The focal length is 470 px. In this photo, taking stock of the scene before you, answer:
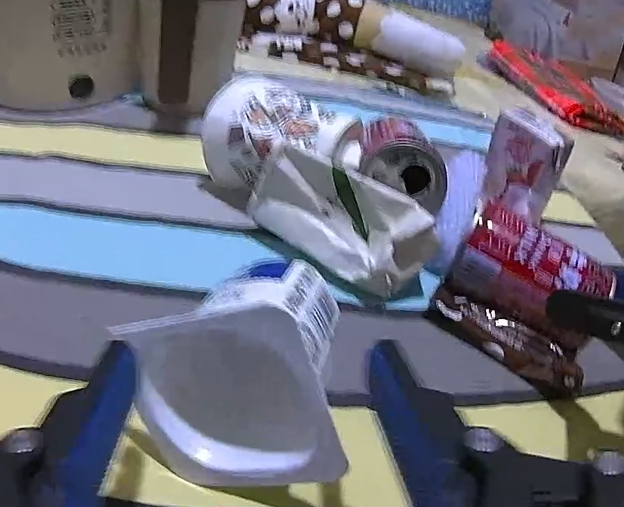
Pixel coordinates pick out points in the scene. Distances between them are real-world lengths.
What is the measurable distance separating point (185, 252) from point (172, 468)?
114 mm

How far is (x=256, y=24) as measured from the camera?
2.333ft

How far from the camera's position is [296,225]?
9.02 inches

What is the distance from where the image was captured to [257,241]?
244 mm

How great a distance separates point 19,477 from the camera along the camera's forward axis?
0.198 ft

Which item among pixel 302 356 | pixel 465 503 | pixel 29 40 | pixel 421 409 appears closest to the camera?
pixel 465 503

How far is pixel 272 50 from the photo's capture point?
28.74 inches

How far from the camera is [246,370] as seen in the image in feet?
0.39

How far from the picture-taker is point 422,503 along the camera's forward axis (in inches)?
3.08

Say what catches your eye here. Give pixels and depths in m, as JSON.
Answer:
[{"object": "yogurt cup", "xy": [254, 363], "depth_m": 0.118}]

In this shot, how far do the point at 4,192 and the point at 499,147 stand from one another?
330 millimetres

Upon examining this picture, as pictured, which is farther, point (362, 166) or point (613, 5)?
point (613, 5)

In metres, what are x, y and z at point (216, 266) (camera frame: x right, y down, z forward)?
(-0.046, 0.007, 0.222)

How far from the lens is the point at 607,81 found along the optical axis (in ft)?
3.94

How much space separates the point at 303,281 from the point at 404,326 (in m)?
0.10

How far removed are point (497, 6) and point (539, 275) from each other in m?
1.48

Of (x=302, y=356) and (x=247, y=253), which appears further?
(x=247, y=253)

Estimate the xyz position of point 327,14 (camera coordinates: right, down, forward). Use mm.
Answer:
(34, -399, 707)
